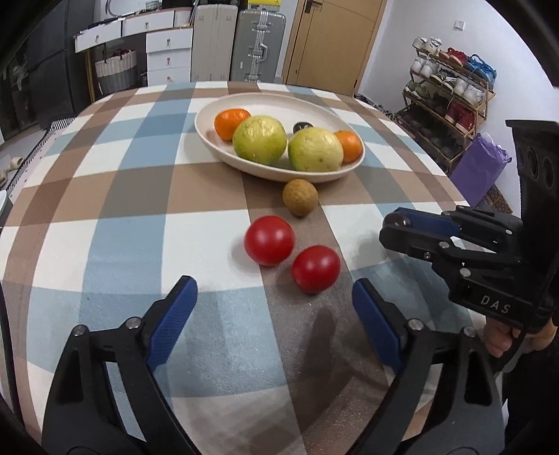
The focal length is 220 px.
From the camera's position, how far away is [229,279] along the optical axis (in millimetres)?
132

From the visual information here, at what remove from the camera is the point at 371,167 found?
0.824 ft

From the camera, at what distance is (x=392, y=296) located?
14.1 cm

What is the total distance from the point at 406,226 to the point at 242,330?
135mm

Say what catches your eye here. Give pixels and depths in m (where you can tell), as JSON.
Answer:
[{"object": "shoe rack", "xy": [451, 102]}, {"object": "cream bowl", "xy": [280, 170], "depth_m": 0.165}, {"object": "brown round fruit", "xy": [299, 197], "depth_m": 0.159}]

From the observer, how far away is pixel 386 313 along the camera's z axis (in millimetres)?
72

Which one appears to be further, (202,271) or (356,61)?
(356,61)

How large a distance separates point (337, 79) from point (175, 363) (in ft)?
8.316

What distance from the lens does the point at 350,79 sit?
1.922m

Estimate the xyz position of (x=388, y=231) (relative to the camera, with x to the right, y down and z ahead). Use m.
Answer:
(0.081, 0.008, 0.138)

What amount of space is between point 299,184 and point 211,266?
0.288 feet

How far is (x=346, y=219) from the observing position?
0.184 m

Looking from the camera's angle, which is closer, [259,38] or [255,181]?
[255,181]

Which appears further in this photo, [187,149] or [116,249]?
[187,149]

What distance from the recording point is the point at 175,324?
7.9 cm

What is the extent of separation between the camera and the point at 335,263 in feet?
0.402

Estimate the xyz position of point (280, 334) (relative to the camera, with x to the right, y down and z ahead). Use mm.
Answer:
(4, 68, 115)
